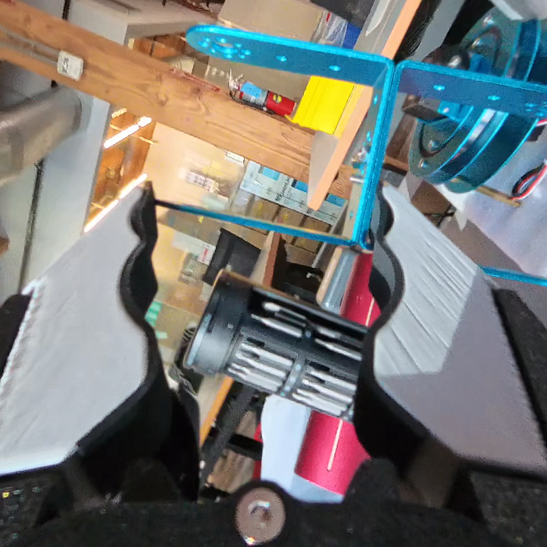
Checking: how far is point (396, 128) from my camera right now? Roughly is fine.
1.3 m
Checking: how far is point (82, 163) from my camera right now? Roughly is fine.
4.3 m
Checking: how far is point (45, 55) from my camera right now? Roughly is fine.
2.4 m
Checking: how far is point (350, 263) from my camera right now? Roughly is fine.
0.5 m
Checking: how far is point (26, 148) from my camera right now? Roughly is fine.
2.9 m
